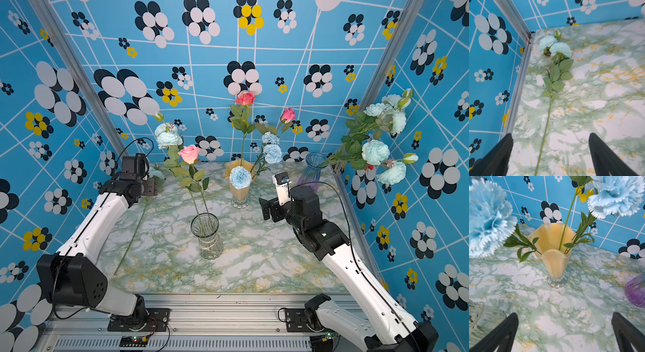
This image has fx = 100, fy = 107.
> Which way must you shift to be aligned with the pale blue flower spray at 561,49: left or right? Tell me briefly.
Right, as far as I can tell.
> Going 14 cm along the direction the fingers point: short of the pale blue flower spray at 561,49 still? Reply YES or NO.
YES
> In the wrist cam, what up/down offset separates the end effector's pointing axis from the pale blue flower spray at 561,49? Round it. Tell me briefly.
Looks like 4 cm up.
